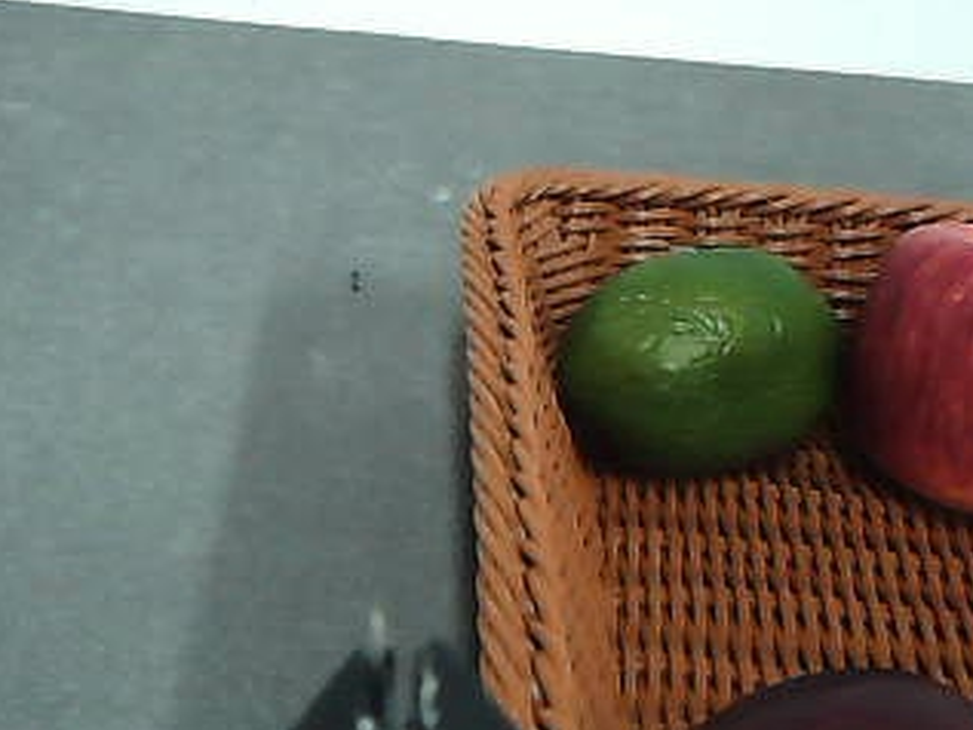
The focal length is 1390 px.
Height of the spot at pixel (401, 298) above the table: 0.0 cm.
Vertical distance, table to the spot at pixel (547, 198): 5.9 cm.
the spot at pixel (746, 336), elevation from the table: 5.7 cm.
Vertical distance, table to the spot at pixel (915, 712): 7.0 cm.
